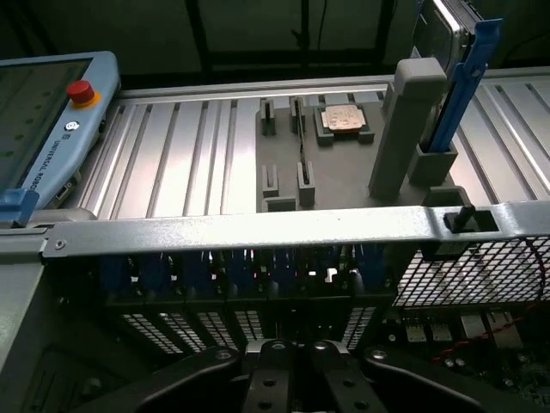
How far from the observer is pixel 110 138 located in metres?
0.440

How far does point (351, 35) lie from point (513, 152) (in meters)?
1.143

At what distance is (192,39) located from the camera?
4.753ft

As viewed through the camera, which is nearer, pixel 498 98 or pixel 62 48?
pixel 498 98

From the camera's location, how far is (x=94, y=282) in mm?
167

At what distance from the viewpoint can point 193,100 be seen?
1.583ft

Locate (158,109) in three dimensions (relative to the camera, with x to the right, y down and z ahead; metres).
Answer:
(-0.163, -0.142, 0.474)

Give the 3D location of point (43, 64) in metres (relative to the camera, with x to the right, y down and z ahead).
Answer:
(-0.341, -0.215, 0.493)

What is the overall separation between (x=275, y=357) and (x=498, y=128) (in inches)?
17.23

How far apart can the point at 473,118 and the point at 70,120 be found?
497 mm

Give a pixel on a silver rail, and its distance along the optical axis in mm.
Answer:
(258, 231), 135 mm

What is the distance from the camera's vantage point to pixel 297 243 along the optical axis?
0.132m

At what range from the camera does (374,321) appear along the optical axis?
19.1 cm

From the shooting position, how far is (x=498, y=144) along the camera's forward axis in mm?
393

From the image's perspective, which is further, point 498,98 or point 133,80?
point 133,80

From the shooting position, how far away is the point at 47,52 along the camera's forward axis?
5.130 feet

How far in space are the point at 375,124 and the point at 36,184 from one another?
0.383 meters

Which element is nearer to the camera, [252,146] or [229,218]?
[229,218]
